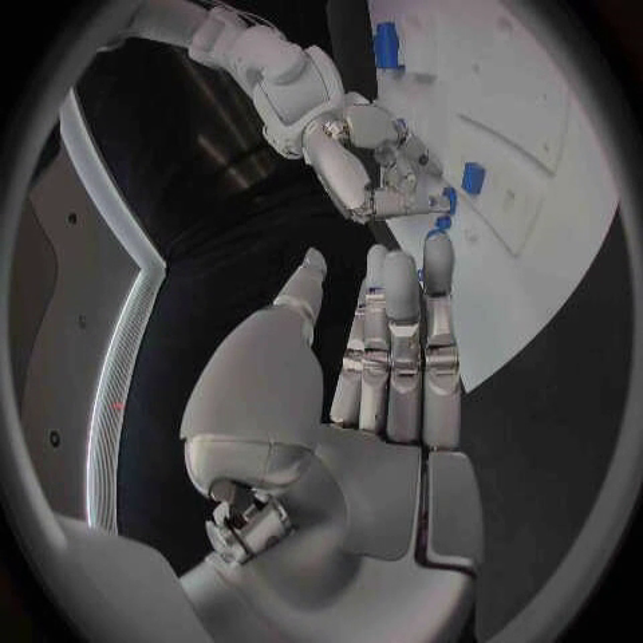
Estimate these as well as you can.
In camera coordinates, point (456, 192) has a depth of 152 millimeters.
